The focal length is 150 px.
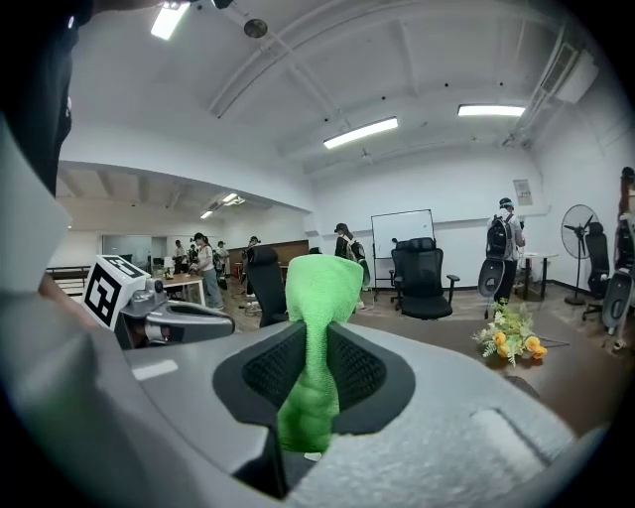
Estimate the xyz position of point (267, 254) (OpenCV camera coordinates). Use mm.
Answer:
(-460, 53, 1339)

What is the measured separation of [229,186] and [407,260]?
271.8 centimetres

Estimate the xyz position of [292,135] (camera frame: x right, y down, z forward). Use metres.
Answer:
(-0.493, -2.216, 2.507)

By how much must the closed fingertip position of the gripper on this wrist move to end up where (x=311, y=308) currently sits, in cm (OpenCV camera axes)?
(0.2, -0.8, 0.2)

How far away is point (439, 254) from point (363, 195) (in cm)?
229.1

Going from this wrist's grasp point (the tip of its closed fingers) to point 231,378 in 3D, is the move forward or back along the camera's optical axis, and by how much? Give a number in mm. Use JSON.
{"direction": "back", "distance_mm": 58}

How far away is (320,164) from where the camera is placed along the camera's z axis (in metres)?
3.408

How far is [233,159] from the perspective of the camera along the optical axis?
2.048m

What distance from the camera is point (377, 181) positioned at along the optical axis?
123.06 inches

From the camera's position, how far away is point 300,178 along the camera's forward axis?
3.505 metres

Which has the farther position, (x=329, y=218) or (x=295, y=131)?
(x=329, y=218)

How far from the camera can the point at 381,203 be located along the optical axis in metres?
3.122

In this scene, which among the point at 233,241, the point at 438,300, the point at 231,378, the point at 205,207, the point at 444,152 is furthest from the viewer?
the point at 233,241

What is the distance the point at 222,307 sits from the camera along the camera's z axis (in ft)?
9.193

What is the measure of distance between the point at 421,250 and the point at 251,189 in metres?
2.718

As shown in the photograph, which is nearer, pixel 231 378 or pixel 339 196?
pixel 231 378

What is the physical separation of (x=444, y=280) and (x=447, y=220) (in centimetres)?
120.1

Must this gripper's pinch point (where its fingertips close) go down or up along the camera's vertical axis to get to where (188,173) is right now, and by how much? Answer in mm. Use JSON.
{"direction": "up", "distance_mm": 1048}

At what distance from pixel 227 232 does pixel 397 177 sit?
687.6cm

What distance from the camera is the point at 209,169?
68.35 inches

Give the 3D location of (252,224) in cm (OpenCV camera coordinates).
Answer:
(-248.5, -91.9, 544.5)

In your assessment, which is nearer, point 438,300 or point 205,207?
point 438,300

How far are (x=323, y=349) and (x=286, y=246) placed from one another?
15.290 ft

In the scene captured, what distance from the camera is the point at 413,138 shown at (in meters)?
2.316

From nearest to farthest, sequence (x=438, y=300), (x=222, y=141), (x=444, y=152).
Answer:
(x=438, y=300) → (x=222, y=141) → (x=444, y=152)

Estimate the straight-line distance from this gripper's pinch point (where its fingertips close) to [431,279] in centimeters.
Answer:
192.5

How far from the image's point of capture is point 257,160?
8.052ft
